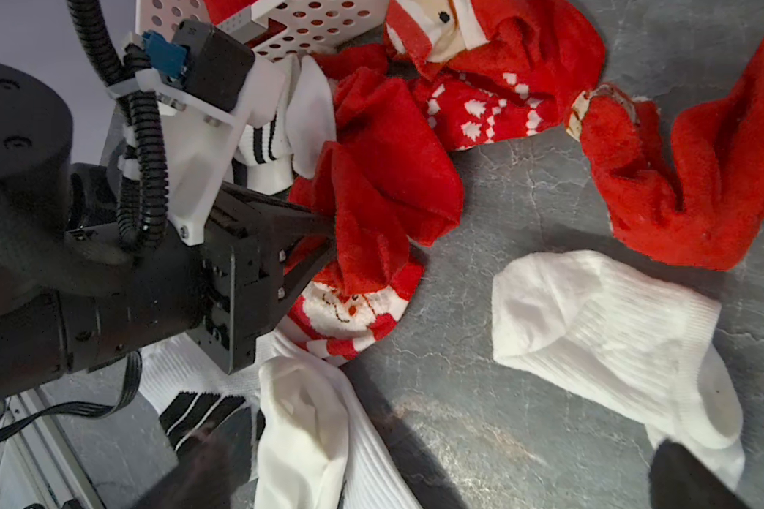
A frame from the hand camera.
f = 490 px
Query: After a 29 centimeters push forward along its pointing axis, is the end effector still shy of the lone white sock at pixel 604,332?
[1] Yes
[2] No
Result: [2] No
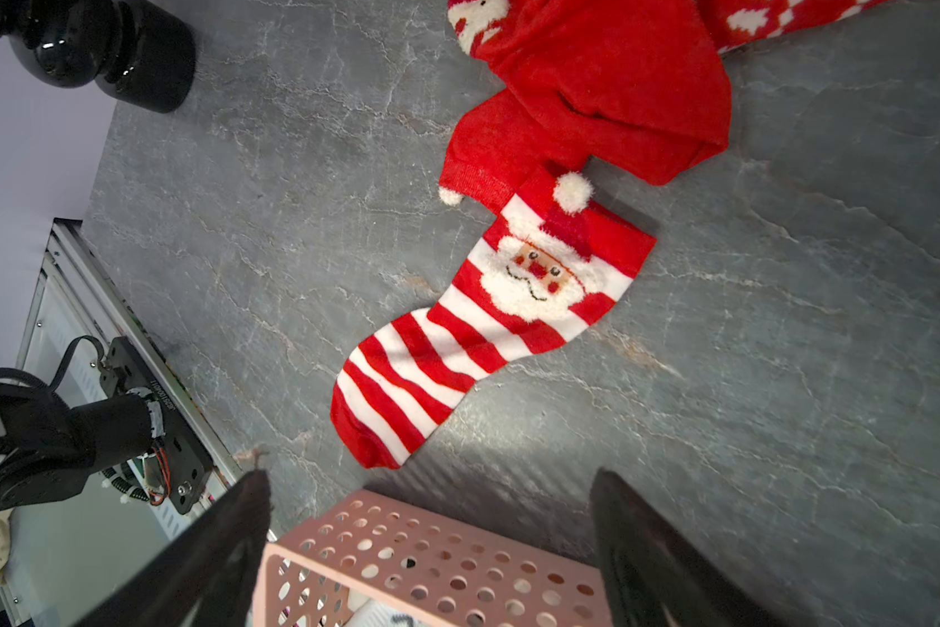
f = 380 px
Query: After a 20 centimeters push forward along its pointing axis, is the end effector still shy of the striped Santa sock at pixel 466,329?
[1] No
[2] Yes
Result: [1] No
